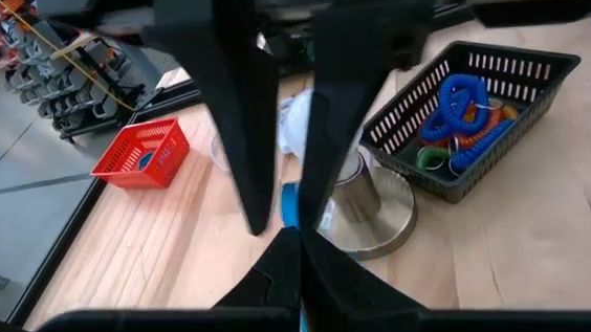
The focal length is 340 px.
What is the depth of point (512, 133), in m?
0.274
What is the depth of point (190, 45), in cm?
10.4
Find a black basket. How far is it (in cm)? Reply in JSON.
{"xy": [522, 73], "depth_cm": 30.8}
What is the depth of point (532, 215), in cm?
26.4
